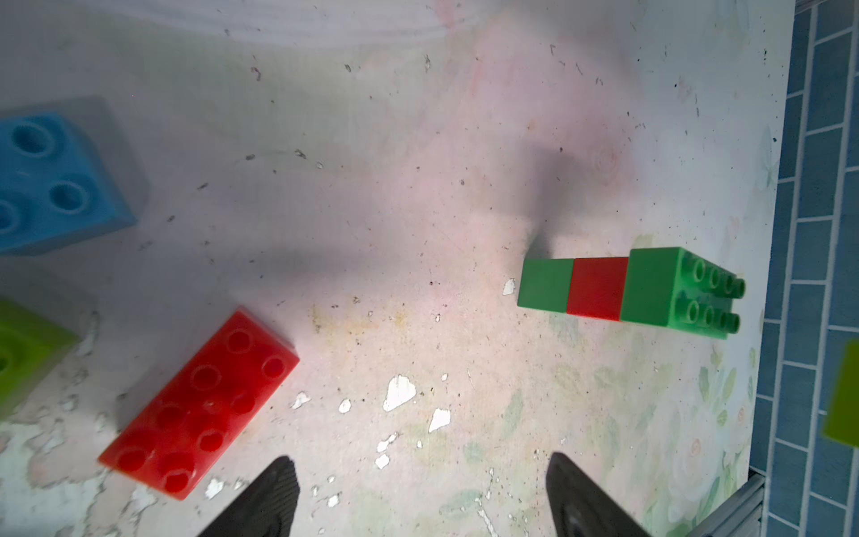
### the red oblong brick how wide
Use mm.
31 mm

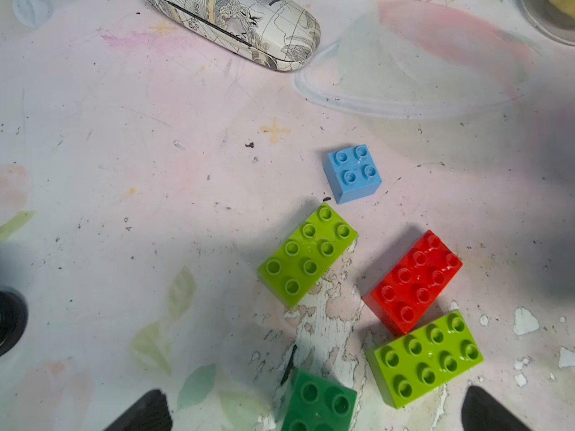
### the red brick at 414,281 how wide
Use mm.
31 mm

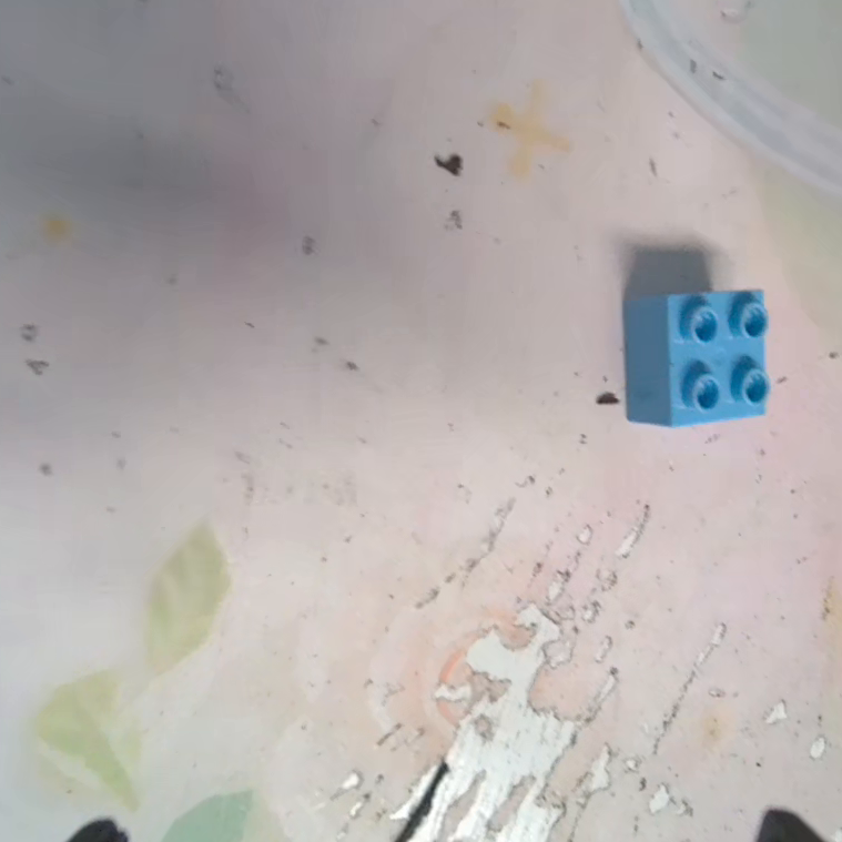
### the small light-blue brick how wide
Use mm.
38 mm

